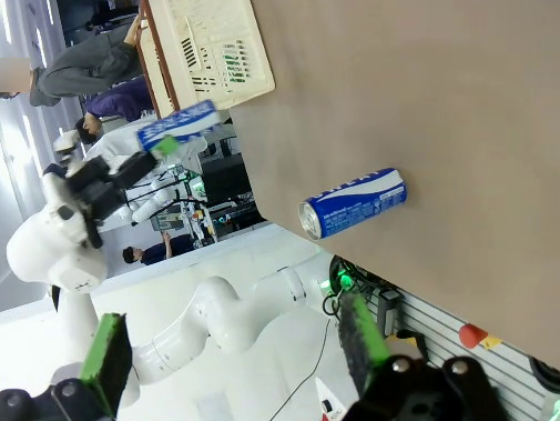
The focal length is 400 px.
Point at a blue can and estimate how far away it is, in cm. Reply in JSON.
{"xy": [358, 200], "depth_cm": 46.2}
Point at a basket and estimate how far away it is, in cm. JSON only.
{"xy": [211, 56], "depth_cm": 71.9}
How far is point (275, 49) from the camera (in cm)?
70.7
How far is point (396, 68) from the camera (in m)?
0.418
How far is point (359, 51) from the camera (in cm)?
47.3
